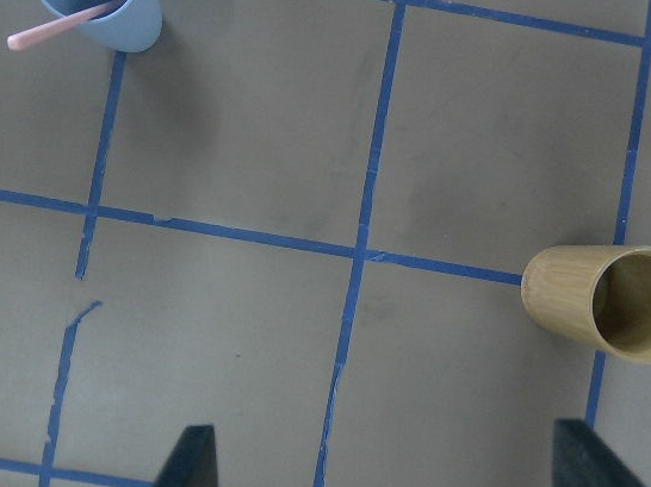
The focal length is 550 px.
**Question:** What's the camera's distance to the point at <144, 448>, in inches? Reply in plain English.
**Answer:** The distance from the camera to the point at <144, 448> is 20.1 inches.

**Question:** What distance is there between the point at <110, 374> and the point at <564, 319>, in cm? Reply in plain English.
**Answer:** The segment joining the point at <110, 374> and the point at <564, 319> has a length of 39.5 centimetres.

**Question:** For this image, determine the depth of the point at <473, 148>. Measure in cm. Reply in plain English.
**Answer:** The distance between the lens and the point at <473, 148> is 50.5 centimetres.

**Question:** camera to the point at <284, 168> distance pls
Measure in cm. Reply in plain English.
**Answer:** Looking through the camera, the point at <284, 168> is about 50.5 centimetres away.

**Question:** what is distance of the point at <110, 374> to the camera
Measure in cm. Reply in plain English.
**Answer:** The range from the camera to the point at <110, 374> is 50.9 centimetres.

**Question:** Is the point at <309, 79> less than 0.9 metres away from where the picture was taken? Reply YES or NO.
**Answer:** YES

